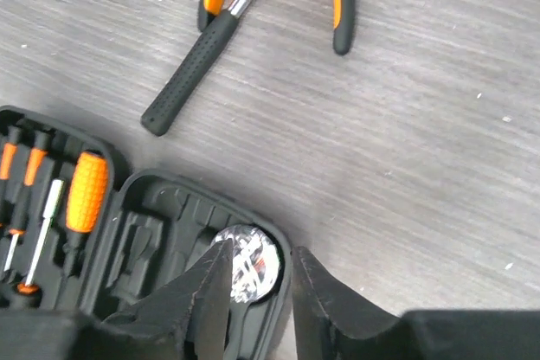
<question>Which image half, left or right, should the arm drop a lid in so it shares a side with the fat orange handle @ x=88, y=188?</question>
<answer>left</answer>
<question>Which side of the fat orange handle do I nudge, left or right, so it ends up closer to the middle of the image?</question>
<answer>left</answer>
